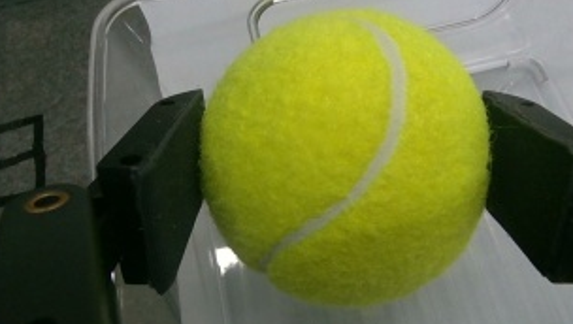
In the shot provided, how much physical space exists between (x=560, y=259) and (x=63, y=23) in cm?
127.1

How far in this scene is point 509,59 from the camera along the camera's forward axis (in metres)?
0.168

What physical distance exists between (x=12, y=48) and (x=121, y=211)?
4.084 ft

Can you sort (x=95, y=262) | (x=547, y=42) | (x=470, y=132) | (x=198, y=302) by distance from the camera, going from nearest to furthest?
1. (x=95, y=262)
2. (x=470, y=132)
3. (x=198, y=302)
4. (x=547, y=42)

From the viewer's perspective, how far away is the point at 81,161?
94.4 cm

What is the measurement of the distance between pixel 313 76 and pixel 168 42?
0.125 meters

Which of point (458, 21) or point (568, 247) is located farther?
point (458, 21)

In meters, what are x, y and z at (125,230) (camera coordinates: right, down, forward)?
(-0.031, 0.013, 0.080)

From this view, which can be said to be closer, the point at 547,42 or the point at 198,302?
the point at 198,302

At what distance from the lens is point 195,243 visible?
155 millimetres

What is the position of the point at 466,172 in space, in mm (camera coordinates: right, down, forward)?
(38, 2, 84)

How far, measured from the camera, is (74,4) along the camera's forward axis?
1130 mm

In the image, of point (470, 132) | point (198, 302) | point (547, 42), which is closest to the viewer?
point (470, 132)

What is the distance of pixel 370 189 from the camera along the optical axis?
7.9 cm

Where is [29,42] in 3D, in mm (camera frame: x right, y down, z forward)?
(-660, -309, 1088)

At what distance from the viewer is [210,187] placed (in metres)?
0.098

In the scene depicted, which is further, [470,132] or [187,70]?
[187,70]

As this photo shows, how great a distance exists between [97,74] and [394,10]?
0.446ft

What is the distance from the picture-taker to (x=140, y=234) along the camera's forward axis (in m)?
0.080

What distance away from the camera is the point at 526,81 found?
0.164 metres

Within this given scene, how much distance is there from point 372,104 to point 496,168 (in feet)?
0.131

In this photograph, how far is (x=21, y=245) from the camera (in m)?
0.067

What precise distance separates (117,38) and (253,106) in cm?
4.4
